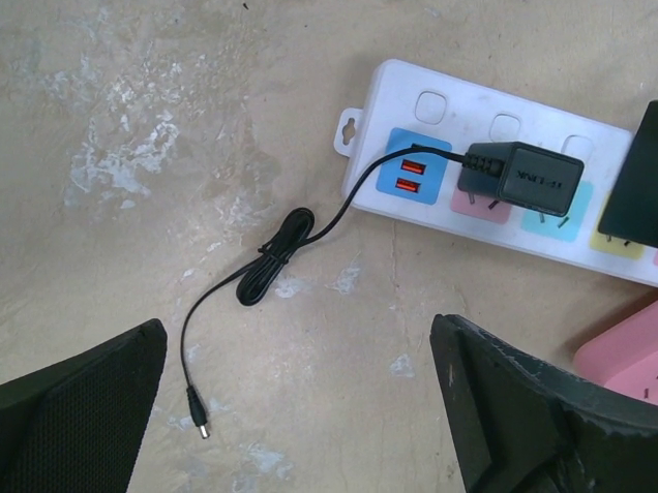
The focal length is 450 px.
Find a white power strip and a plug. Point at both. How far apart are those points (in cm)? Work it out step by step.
White power strip: pixel (434, 110), depth ≈ 22.9 cm
Plug: pixel (528, 177), depth ≈ 18.9 cm
Gap in the image plane ≈ 5.1 cm
Depth gap = 22.9 - 18.9 = 4.0 cm
Straight-line distance = √(gap in the image plane² + depth gap²) = √(5.1² + 4.0²) = 6.5 cm
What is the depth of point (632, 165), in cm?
23.2
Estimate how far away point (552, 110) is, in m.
0.23
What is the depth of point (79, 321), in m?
0.27
